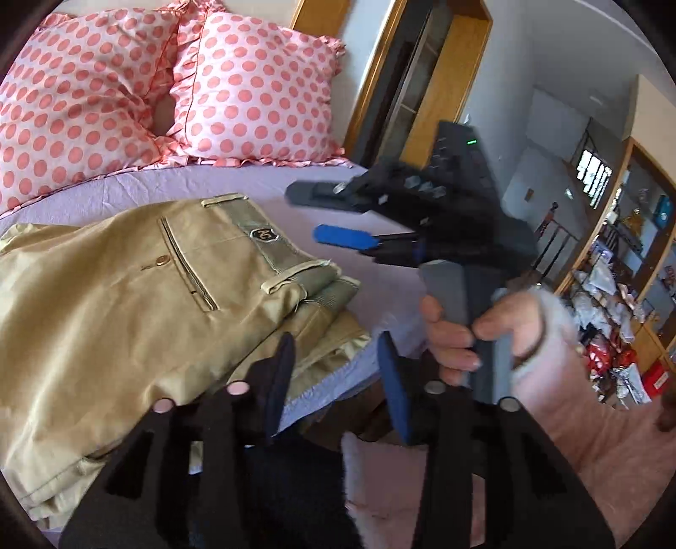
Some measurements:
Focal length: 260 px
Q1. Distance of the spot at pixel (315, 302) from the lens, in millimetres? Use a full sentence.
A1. The camera is separated from the spot at pixel (315, 302) by 166 mm.

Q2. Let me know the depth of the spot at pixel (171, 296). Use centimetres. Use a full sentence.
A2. The spot at pixel (171, 296) is at a depth of 14.4 cm.

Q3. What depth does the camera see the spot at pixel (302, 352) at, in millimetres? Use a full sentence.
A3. The distance from the camera to the spot at pixel (302, 352) is 147 mm.

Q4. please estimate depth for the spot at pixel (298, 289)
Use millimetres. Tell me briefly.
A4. The spot at pixel (298, 289) sits 161 mm from the camera.

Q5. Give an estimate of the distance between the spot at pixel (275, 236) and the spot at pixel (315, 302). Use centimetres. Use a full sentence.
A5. Taking depth into account, the spot at pixel (275, 236) and the spot at pixel (315, 302) are 9.2 cm apart.

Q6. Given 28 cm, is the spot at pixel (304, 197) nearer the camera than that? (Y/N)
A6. Y.

